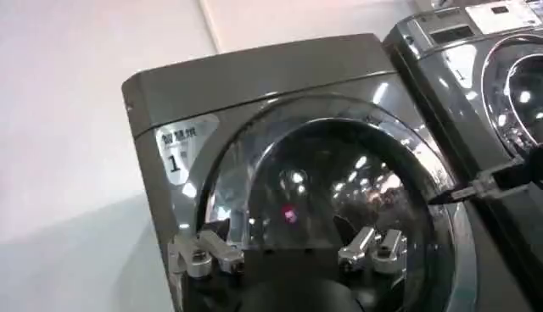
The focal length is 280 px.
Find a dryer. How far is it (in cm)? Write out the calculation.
Location: (294, 170)
Edge pixels: (155, 227), (447, 167)
Size in pixels = sqrt((447 - 155)**2 + (227 - 167)**2) = 298 px
True size ~ 59.5 cm
Distance from the camera = focal length * true size / size in pixels = 280 * 59.5 / 298 = 55.9 cm
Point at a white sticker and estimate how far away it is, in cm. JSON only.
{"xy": [498, 16], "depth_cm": 82.6}
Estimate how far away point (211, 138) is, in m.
0.536
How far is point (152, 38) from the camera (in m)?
1.492
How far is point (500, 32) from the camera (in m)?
0.804
